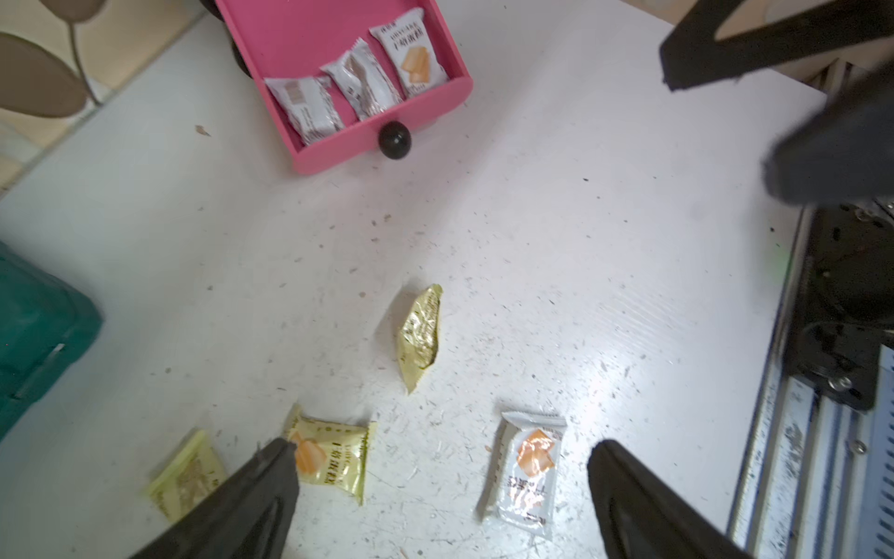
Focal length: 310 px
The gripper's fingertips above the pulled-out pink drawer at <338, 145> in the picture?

No

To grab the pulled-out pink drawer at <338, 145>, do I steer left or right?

Left

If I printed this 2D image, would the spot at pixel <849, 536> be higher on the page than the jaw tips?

No

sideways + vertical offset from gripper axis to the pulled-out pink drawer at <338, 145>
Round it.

0.09 m to the left; 0.06 m up

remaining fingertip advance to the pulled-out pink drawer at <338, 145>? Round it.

0.23 m

